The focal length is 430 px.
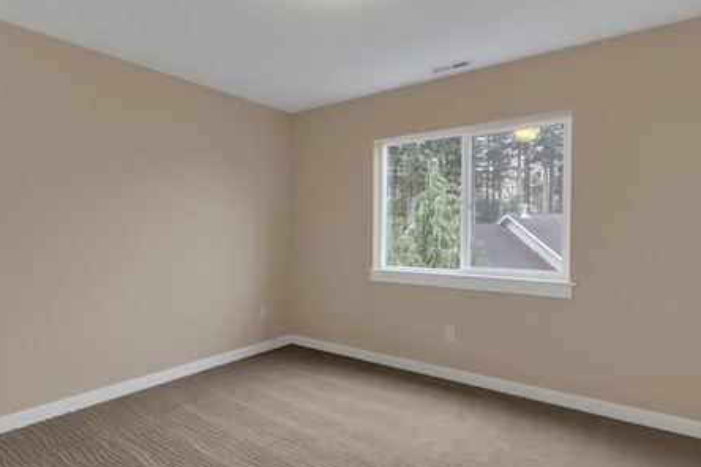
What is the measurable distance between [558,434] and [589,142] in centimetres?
184

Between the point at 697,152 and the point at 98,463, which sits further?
the point at 697,152

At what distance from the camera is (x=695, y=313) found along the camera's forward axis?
9.03ft

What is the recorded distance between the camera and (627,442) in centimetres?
265

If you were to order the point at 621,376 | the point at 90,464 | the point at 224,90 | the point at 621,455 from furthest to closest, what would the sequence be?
the point at 224,90 > the point at 621,376 > the point at 621,455 > the point at 90,464

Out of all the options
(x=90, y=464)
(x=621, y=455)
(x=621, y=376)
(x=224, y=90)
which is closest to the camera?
(x=90, y=464)

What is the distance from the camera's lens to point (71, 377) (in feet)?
8.79

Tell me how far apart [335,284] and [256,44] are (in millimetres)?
2315

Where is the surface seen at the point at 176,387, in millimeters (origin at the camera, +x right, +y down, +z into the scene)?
(-1357, 1188, 3164)

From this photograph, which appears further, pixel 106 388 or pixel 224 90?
pixel 224 90

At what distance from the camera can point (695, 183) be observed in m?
2.74

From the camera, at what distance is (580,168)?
10.1 ft

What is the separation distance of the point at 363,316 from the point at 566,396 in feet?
5.43

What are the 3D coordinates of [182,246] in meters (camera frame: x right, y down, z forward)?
(-1.40, 0.11, 3.39)

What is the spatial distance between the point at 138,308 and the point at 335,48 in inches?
93.1

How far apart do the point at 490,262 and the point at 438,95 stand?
1.41m

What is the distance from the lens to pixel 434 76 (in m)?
3.55

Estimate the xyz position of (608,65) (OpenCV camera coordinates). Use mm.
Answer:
(1609, -1069, 2953)

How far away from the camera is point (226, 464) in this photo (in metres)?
2.17

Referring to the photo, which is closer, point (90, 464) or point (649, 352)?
point (90, 464)

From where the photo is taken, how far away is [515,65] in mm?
3278

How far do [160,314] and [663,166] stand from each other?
3534 mm

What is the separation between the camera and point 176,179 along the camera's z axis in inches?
131
